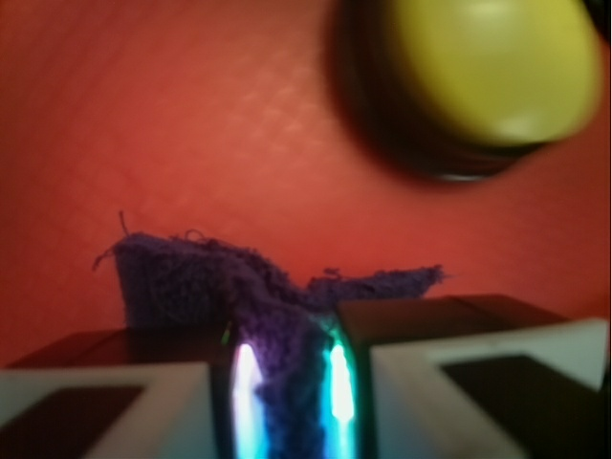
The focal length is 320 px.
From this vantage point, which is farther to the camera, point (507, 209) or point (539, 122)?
point (507, 209)

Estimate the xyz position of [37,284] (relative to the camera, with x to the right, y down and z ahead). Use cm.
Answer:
(-8.7, 1.7, 10.2)

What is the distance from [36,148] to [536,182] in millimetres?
194

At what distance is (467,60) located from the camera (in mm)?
82

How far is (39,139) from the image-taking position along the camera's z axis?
102 mm

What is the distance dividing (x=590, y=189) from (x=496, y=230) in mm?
58

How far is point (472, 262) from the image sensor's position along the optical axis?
0.410 feet

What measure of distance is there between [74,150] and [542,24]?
6.12 inches

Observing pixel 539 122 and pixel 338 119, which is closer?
pixel 539 122

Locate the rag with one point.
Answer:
(201,281)

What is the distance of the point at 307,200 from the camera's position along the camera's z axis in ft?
0.375

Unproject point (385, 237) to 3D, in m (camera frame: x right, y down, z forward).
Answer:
(0.036, 0.001, 0.119)

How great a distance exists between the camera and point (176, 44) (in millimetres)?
105

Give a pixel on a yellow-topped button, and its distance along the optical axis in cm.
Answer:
(488, 73), 8.3 cm

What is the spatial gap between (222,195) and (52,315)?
72mm

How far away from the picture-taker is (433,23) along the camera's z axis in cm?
8.1

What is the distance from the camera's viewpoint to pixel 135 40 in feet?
0.338

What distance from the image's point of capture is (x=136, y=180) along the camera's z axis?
108 mm
